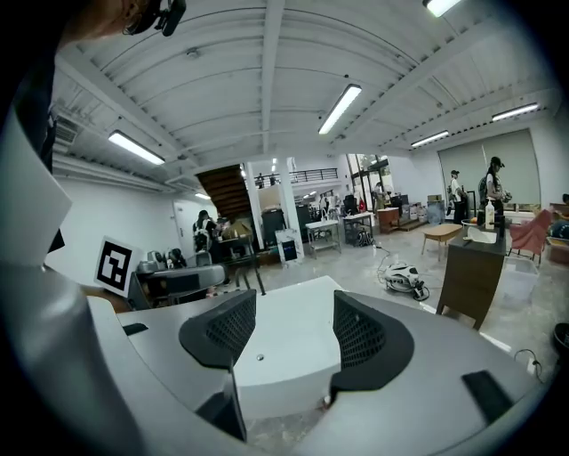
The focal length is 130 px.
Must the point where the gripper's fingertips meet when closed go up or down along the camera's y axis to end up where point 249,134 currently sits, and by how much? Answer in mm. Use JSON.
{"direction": "up", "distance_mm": 1742}

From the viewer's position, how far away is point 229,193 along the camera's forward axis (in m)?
4.179

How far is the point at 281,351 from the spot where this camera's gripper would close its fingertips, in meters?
0.668

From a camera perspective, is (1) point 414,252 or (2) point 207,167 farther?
(2) point 207,167

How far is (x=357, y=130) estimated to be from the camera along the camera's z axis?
2.363 m

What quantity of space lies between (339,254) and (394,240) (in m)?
1.629

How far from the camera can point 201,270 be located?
0.152m

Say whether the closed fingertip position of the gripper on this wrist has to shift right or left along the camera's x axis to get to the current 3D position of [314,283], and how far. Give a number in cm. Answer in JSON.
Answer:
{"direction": "right", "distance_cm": 20.3}

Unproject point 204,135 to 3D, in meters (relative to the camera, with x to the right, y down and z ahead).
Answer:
(-1.625, -1.744, 1.948)

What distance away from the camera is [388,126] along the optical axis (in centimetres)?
239.1

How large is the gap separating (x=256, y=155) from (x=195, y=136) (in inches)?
56.92

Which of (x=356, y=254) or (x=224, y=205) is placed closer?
(x=356, y=254)

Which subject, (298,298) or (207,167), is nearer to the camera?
(298,298)

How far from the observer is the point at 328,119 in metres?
1.791

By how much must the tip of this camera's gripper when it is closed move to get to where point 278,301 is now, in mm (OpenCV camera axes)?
(-87, 485, 825)

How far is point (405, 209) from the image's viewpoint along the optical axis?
4.389m

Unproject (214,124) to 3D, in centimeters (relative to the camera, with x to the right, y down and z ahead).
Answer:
(-129.7, -178.2, 175.3)

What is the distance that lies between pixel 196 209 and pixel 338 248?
18.717ft

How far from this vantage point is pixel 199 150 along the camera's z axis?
7.841 feet

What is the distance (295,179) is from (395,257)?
5.365m

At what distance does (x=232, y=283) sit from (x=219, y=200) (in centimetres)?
306.1

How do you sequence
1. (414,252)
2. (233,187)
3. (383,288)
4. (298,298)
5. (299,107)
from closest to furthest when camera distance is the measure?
(298,298)
(383,288)
(299,107)
(414,252)
(233,187)

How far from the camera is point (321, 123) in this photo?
2.351 metres

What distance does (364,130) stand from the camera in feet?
8.806

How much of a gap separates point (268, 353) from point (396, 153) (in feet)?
20.595

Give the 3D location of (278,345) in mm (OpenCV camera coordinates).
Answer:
(-63, 581, 552)

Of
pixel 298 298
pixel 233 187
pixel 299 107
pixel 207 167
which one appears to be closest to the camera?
pixel 298 298
